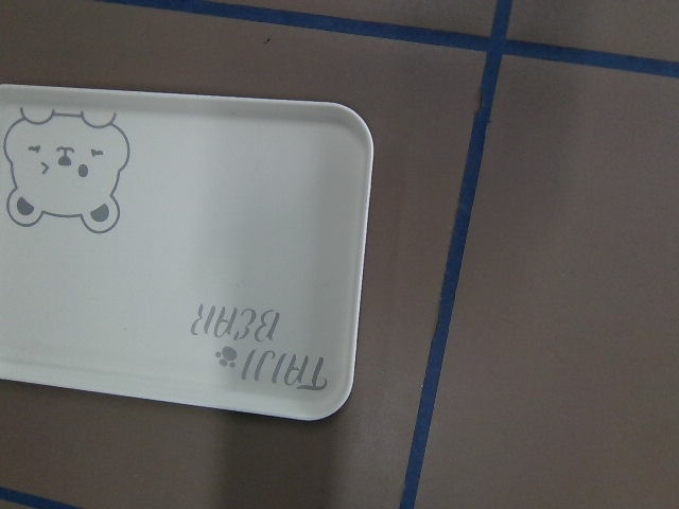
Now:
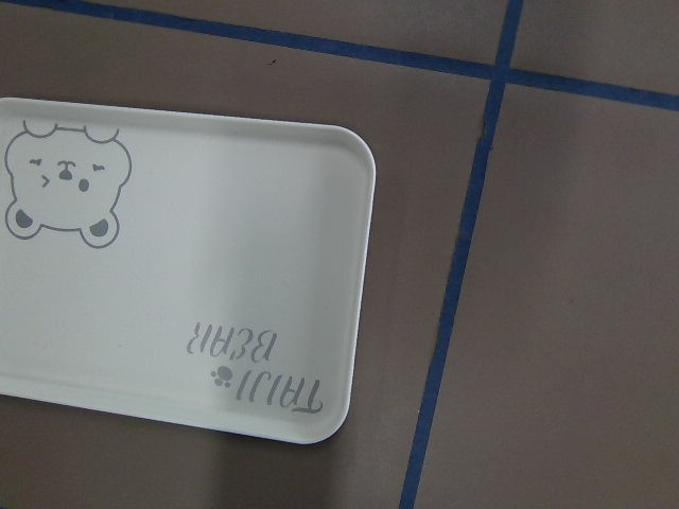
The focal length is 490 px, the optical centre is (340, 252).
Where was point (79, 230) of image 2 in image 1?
[80, 216]
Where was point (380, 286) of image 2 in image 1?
[381, 263]
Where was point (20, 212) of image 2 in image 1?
[21, 200]
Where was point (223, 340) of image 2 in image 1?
[226, 321]
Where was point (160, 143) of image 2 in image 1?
[157, 126]
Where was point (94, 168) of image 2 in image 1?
[93, 153]
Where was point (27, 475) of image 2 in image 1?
[38, 458]
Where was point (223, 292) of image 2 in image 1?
[225, 273]
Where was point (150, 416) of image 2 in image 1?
[157, 397]
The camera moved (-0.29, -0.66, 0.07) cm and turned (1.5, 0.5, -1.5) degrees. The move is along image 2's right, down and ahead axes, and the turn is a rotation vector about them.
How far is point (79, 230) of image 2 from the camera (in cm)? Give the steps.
Same point in image 1: (80, 216)
Lens distortion: small
With the camera's turn undone = (80, 216) rotated by (-1.5, -0.5, 1.5) degrees = (76, 222)
Shift in y = 222 - 230 = -8 px, too small to triangulate
Estimated depth ~ 36.8 cm
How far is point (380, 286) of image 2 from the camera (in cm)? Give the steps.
Same point in image 1: (381, 263)
Lens distortion: small
With the camera's turn undone = (381, 263) rotated by (-1.5, -0.5, 1.5) degrees = (376, 277)
Shift in y = 277 - 286 = -9 px, too small to triangulate
Estimated depth ~ 34.4 cm
